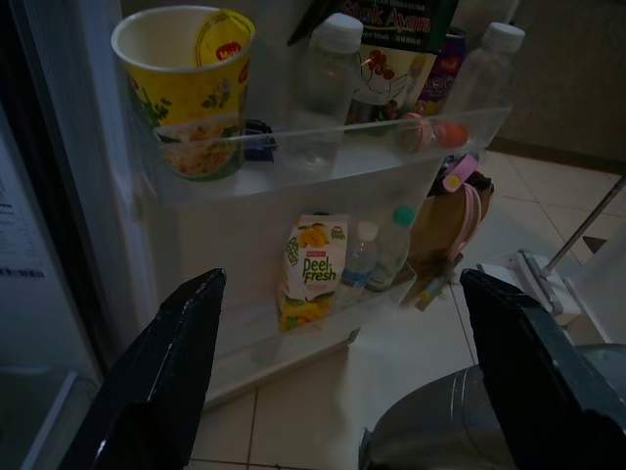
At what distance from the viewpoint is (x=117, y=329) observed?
0.514m

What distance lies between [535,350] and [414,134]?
1.128ft

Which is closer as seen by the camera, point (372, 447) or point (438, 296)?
point (372, 447)

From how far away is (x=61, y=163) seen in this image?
33.0 centimetres

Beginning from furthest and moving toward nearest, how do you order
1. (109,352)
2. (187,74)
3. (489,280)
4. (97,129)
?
(109,352)
(97,129)
(187,74)
(489,280)

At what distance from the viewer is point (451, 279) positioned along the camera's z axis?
4.253ft

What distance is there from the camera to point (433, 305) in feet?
3.915

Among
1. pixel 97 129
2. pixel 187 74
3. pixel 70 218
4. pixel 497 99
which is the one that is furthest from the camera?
pixel 497 99

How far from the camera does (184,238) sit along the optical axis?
453 millimetres

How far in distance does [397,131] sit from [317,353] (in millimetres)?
659

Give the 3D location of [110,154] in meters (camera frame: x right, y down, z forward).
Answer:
(-0.170, -0.069, 0.323)

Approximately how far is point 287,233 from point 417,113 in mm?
222

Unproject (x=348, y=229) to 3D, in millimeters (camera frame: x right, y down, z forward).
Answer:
(47, -10, 538)

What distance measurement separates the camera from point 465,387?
15.30 inches

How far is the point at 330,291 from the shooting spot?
567 mm

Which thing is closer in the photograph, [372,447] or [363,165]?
[363,165]

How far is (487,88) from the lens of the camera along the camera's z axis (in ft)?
1.430

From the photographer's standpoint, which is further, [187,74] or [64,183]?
[64,183]

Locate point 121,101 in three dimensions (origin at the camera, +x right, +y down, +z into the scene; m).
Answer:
(-0.142, -0.100, 0.286)

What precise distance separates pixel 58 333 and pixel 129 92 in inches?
14.50

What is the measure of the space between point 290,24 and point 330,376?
792 mm

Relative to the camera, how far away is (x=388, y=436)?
0.495m

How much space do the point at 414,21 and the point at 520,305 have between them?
1.209 ft
